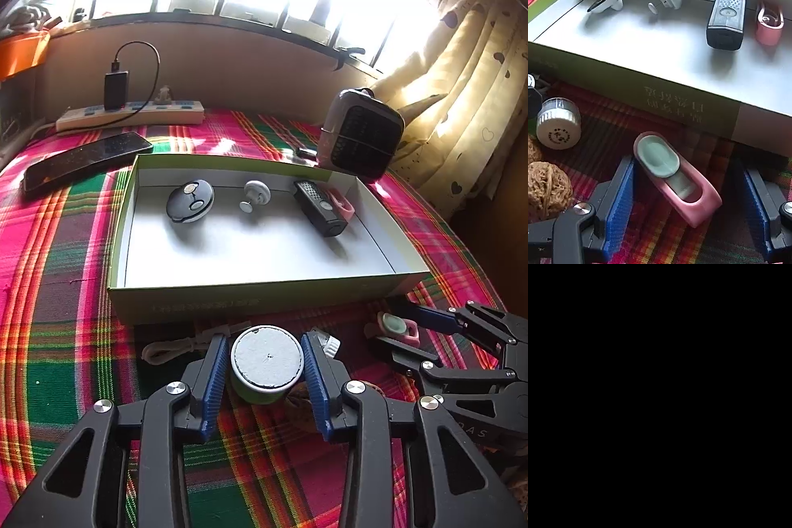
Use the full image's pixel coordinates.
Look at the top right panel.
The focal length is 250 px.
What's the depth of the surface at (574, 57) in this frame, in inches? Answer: It's 5.4 in away.
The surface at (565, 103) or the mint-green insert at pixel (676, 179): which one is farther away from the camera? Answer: The surface at (565, 103) is further away.
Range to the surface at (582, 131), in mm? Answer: 152 mm or so.
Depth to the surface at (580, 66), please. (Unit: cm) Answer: The surface at (580, 66) sits about 14.2 cm away.
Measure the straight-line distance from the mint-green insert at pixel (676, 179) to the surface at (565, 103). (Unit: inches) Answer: It's about 3.0 in.
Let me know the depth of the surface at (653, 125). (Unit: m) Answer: I'd say 0.147 m.
